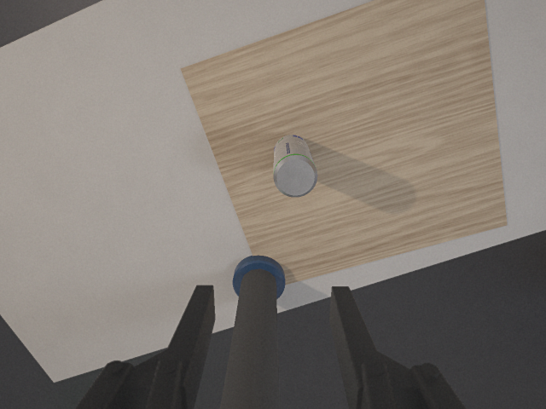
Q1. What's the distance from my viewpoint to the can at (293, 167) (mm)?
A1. 438 millimeters

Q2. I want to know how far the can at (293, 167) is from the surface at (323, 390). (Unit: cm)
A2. 153.4 centimeters

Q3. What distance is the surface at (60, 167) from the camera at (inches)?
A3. 22.9 inches

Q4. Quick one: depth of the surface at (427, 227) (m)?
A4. 0.613 meters

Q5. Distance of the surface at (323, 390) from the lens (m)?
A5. 1.676 meters

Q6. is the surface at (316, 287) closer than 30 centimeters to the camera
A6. no

